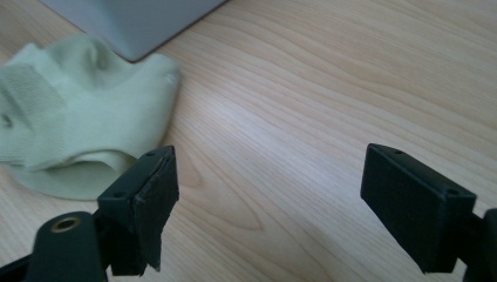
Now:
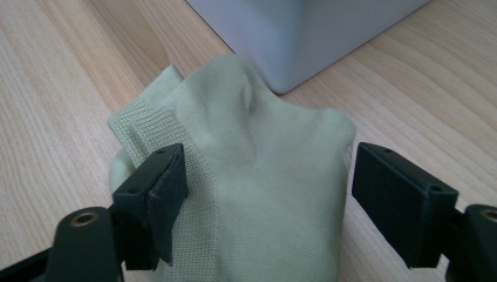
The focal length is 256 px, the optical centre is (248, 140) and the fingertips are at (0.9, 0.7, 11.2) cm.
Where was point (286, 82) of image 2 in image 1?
[133, 51]
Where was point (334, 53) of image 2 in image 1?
[167, 26]
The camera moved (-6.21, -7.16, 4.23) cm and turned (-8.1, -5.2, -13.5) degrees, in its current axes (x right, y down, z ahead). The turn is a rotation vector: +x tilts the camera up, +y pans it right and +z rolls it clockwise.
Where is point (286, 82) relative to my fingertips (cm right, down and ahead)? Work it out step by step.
Match in image 1: (133, 51)
Lens distortion: small
With the camera's turn undone = (133, 51) rotated by (8.1, 5.2, 13.5) degrees = (182, -11)
Parallax in x = 182 - 286 = -104 px
Pixels from centre = 182 - 248 = -66 px
Depth = (focal length · move right - pixels from centre · move ahead) / parallax = (256 · (-6.21) - (-66) · 4.23) / (-104) = (-1589.76 - (-279.18)) / (-104) = -1310.58 / (-104) = 12.6 cm
Right of the camera = (x - centre x) · depth / focal length = (286 - 248) · 12.6 / 256 = 1.9 cm
Down from the camera = (y - centre y) · depth / focal length = (82 - 140) · 12.6 / 256 = -2.9 cm
From the fingertips = (right, down, depth) - fingertips = (1.9, -2.9, 12.6) - (0.9, 0.7, 11.2) = (1.0, -3.6, 1.4) cm
Between the fingers? no
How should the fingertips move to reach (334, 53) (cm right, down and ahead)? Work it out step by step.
Match in image 1: (167, 26)
Lens distortion: small
With the camera's turn undone = (167, 26) rotated by (8.1, 5.2, 13.5) degrees = (221, -32)
Parallax in x = 221 - 334 = -113 px
Pixels from centre = 221 - 248 = -27 px
Depth = (focal length · move right - pixels from centre · move ahead) / parallax = (256 · (-6.21) - (-27) · 4.23) / (-113) = (-1589.76 - (-114.21)) / (-113) = -1475.55 / (-113) = 13.1 cm
Right of the camera = (x - centre x) · depth / focal length = (334 - 248) · 13.1 / 256 = 4.4 cm
Down from the camera = (y - centre y) · depth / focal length = (53 - 140) · 13.1 / 256 = -4.5 cm
From the fingertips = (right, down, depth) - fingertips = (4.4, -4.5, 13.1) - (0.9, 0.7, 11.2) = (3.5, -5.2, 1.9) cm
Between the fingers? no
